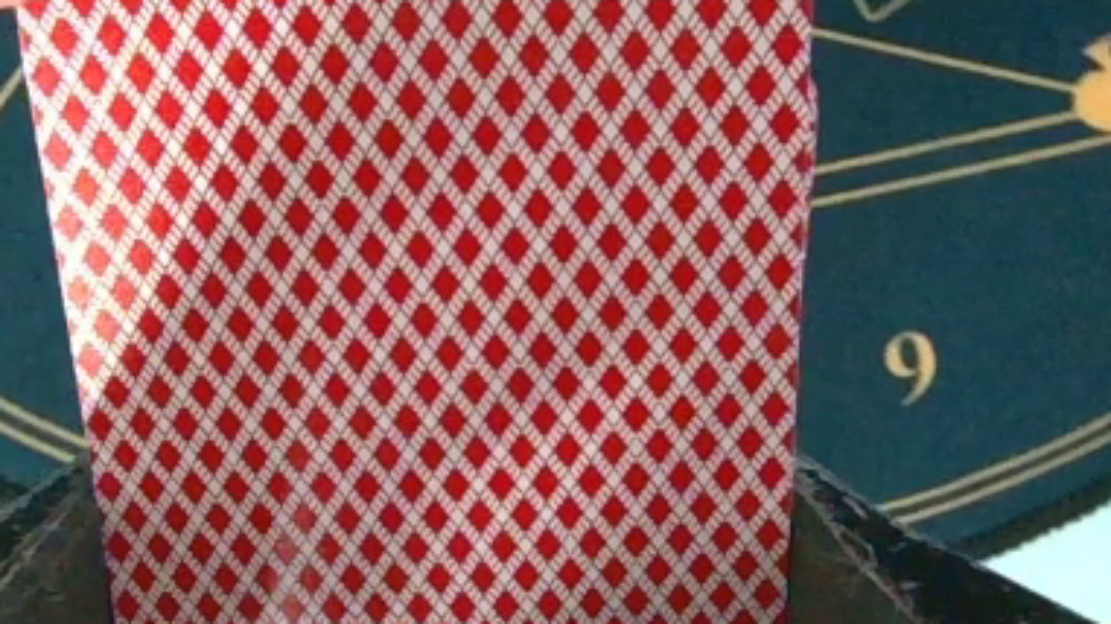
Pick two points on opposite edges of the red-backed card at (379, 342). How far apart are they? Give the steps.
True size ~ 6.1 cm
Opposite edges: (74, 342), (797, 342)
Size in pixels = 797 - 74 = 723 px
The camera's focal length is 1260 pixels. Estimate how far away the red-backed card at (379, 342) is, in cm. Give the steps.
Distance from the camera = focal length * true size / size in pixels = 1260 * 6.1 / 723 = 10.6 cm
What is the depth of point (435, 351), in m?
0.11
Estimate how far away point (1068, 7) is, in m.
0.28
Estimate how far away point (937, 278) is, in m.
0.29
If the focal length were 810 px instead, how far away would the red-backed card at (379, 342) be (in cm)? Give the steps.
Distance from the camera = focal length * true size / size in pixels = 810 * 6.1 / 723 = 6.8 cm
